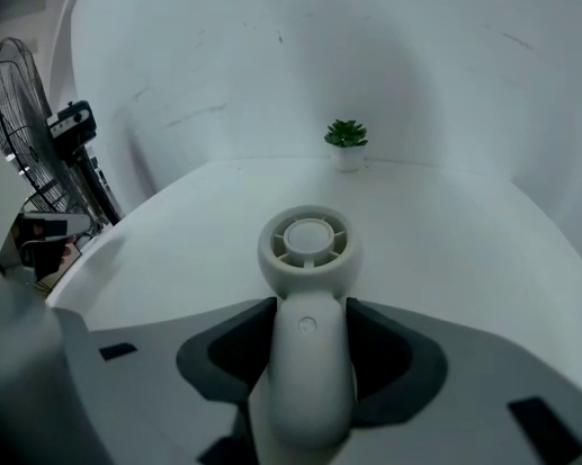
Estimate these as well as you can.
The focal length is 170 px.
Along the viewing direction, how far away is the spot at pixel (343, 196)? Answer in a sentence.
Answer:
The range from the camera to the spot at pixel (343, 196) is 8.5 inches.
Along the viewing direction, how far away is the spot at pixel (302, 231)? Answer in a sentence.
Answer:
The range from the camera to the spot at pixel (302, 231) is 4.3 inches.
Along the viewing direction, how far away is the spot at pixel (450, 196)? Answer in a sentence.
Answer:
The range from the camera to the spot at pixel (450, 196) is 7.0 inches.
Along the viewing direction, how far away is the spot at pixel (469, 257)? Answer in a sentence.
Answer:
The range from the camera to the spot at pixel (469, 257) is 4.2 inches.
